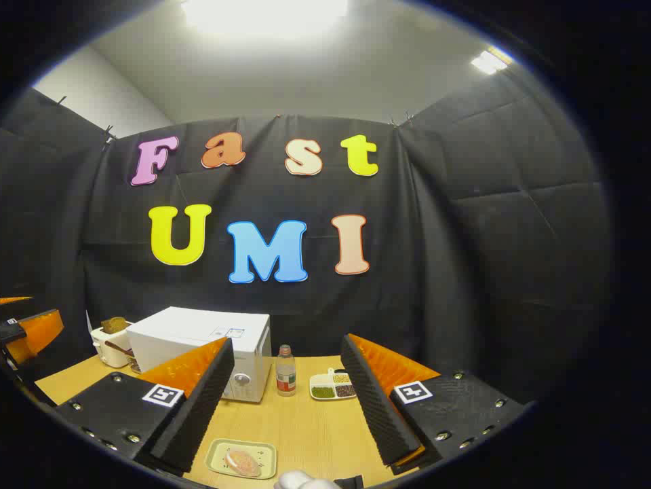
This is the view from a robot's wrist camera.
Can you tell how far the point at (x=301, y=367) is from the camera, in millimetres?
678 mm

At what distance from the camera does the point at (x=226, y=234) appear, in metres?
0.891 m

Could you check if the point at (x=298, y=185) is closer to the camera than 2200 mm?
Yes

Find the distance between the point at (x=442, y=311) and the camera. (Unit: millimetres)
733 mm

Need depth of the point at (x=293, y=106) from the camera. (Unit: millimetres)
1933 mm

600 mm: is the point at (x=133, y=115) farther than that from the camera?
Yes

